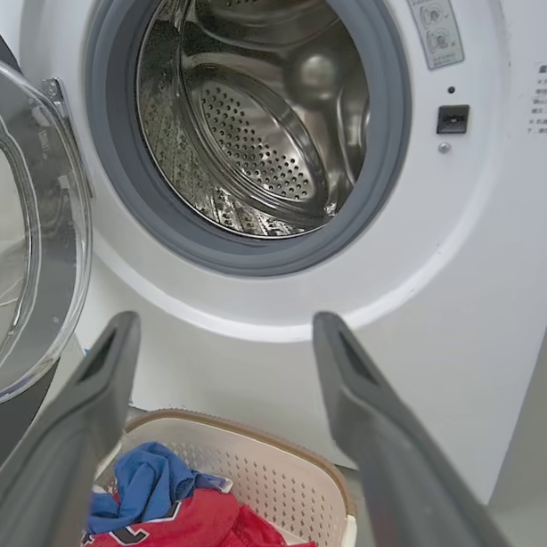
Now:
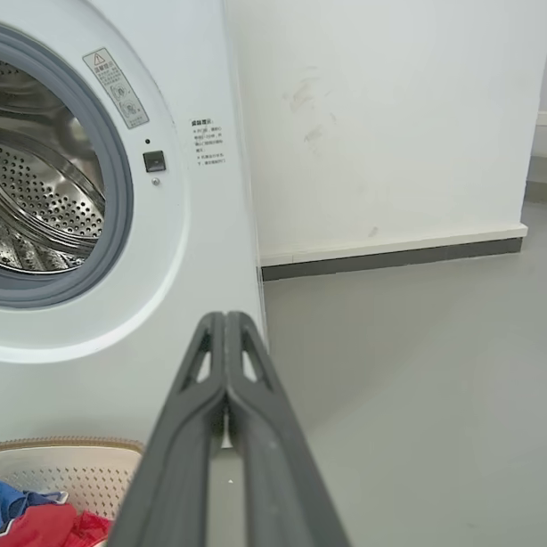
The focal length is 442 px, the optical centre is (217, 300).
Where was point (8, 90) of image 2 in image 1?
[241, 21]
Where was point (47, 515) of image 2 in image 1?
[212, 505]
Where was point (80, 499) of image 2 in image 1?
[243, 491]
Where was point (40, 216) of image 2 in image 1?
[243, 168]
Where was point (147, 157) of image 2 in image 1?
[444, 112]
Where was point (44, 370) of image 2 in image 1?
[233, 344]
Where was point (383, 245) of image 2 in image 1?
out of view
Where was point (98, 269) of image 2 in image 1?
[334, 243]
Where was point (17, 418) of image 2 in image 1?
[192, 383]
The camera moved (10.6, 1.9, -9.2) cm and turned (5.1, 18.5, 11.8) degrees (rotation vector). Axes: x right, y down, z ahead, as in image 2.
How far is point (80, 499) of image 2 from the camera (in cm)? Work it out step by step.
Same point in image 1: (243, 491)
Lens distortion: small
Without the rotation = (243, 491) rotated by (-5.1, -18.5, -11.8) degrees = (143, 549)
Parallax in x = 143 - 80 = 63 px
Pixels from centre = 143 - 217 = -74 px
Depth = (focal length * move right - pixels from centre * move ahead) / parallax = (442 * 10.6 - (-74) * (-9.2)) / 63 = (4685.2 - 680.8) / 63 = 4004.4 / 63 = 63.6 cm
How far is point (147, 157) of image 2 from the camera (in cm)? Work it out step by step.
Same point in image 1: (444, 112)
Lens distortion: small
Without the rotation = (444, 112) rotated by (-5.1, -18.5, -11.8) degrees = (248, 148)
Parallax in x = 248 - 147 = 101 px
Pixels from centre = 248 - 217 = 31 px
Depth = (focal length * move right - pixels from centre * move ahead) / parallax = (442 * 10.6 - 31 * (-9.2)) / 101 = (4685.2 - (-285.2)) / 101 = 4970.4 / 101 = 49.2 cm
